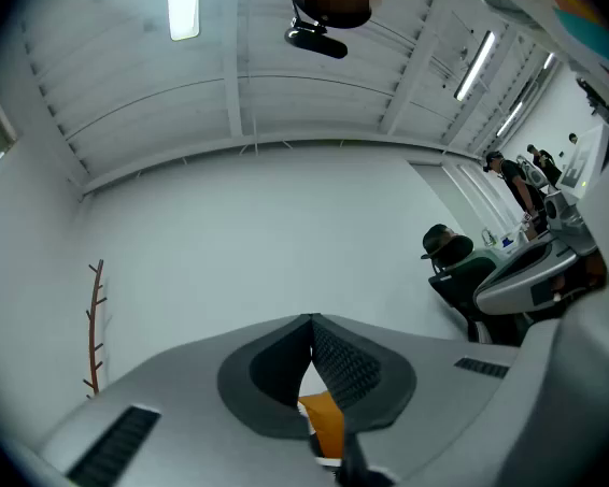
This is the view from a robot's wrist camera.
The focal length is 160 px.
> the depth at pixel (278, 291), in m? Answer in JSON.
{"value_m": 0.920}
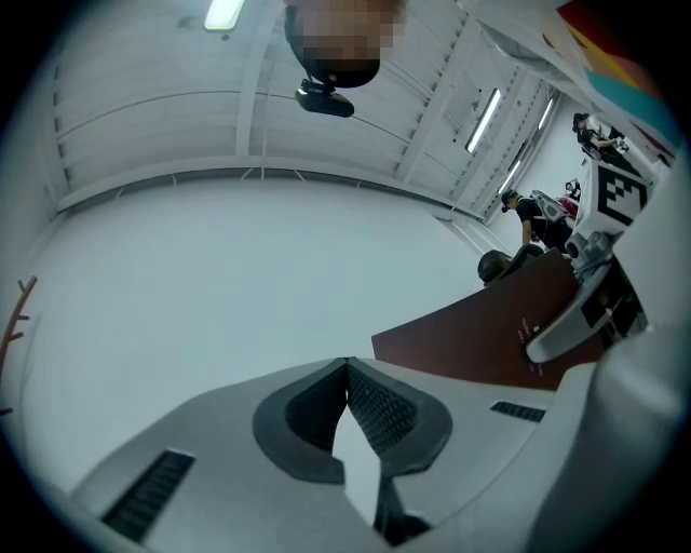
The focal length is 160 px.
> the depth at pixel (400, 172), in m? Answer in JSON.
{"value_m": 1.953}
